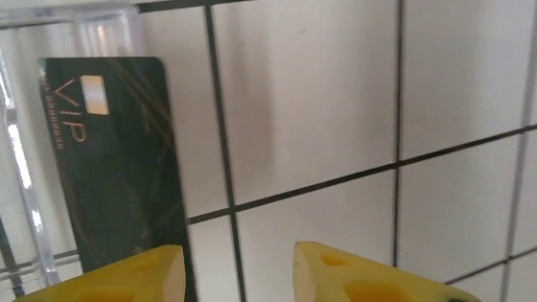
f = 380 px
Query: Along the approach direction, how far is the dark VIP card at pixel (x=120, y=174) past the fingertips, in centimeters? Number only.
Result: 2.0
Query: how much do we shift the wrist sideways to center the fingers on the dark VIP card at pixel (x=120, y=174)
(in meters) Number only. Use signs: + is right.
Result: -0.033
